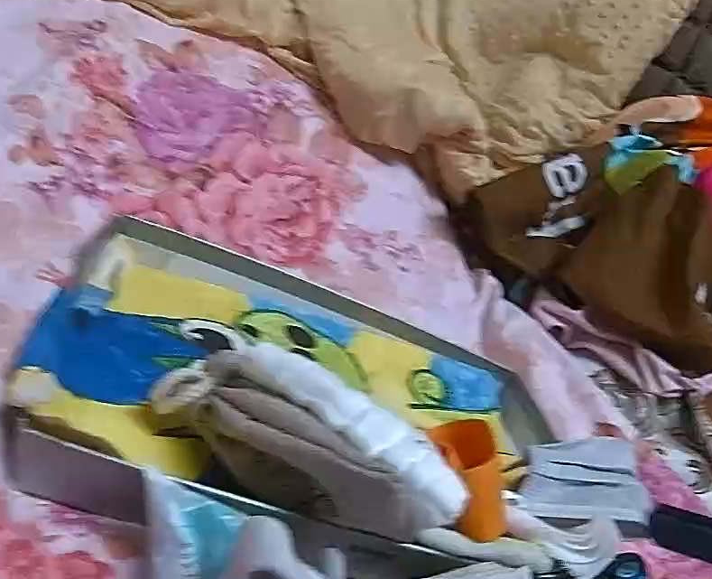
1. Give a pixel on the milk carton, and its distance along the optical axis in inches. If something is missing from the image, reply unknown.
unknown
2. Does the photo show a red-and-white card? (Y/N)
N
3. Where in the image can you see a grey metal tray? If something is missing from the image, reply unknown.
column 72, row 471
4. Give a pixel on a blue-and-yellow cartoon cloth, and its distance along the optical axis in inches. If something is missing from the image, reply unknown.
column 108, row 354, 14 inches
